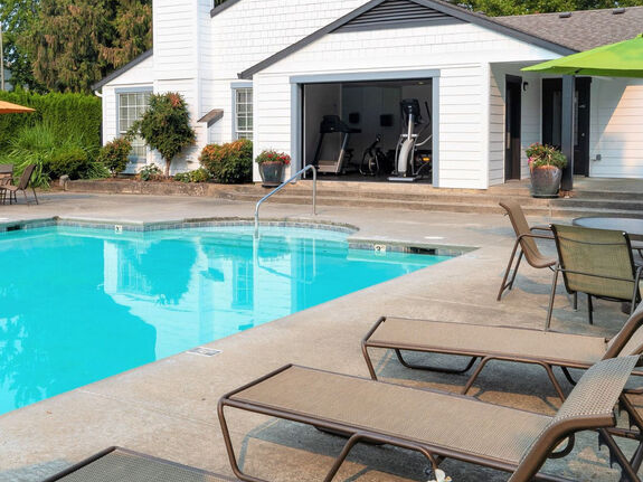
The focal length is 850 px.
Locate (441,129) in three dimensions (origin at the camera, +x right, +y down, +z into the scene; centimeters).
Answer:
(234, -220, 1691)

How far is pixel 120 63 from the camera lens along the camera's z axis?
1164 inches

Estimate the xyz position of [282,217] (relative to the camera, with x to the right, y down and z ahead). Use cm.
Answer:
(-66, -39, 1418)

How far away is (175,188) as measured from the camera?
1930 cm

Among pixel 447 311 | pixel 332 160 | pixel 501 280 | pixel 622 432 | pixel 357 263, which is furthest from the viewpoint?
pixel 332 160

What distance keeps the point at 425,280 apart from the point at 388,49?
10.2 m

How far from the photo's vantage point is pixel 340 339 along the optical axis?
228 inches

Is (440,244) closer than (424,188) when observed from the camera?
Yes

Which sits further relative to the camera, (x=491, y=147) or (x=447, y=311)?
(x=491, y=147)

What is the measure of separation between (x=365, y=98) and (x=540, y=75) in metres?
5.65

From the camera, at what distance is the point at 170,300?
361 inches

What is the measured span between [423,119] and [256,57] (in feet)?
16.7

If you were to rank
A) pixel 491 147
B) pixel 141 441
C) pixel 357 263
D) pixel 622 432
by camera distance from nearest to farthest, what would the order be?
pixel 622 432 < pixel 141 441 < pixel 357 263 < pixel 491 147

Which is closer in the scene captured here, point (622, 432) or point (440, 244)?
point (622, 432)

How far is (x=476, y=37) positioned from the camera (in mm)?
16354

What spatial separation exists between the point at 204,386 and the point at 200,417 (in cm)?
51

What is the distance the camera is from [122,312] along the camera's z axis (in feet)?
27.8

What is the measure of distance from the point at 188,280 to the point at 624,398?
308 inches

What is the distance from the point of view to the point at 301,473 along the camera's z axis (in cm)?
361

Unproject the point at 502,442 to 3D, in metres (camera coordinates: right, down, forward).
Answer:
(0.63, 0.71, 3.05)

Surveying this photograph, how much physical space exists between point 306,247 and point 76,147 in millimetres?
11288

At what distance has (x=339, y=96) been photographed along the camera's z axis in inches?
890

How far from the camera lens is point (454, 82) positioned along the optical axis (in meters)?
16.7
